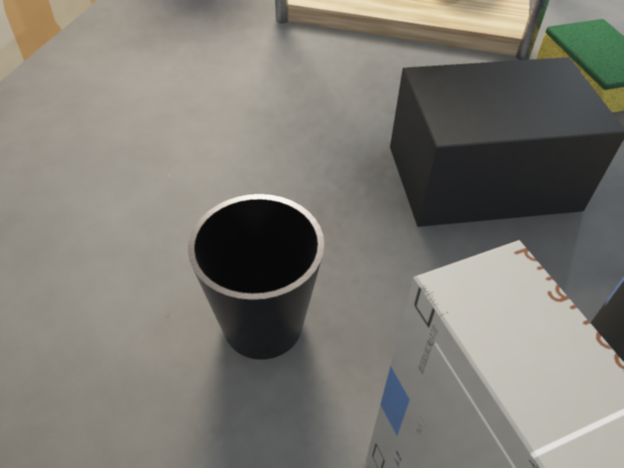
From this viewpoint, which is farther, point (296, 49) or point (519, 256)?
point (296, 49)

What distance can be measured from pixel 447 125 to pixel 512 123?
41mm

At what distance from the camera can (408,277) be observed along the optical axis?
0.37 metres

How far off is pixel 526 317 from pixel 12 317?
0.979 feet

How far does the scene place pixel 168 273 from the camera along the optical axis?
1.193 feet

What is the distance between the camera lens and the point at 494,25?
0.54m

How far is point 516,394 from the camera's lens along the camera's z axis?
0.15 m

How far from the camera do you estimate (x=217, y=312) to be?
292 mm

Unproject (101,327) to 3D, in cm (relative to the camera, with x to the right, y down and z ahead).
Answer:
(-12.3, 5.5, 33.7)

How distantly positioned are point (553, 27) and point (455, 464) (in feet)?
1.46

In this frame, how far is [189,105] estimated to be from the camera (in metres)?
0.48

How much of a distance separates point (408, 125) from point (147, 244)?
19.2cm

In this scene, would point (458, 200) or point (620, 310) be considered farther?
point (458, 200)

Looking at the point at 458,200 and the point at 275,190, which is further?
the point at 275,190

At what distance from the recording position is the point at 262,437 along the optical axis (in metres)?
0.30

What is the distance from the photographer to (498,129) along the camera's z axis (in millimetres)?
350

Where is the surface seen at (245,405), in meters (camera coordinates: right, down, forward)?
(-0.036, 0.092, 0.307)
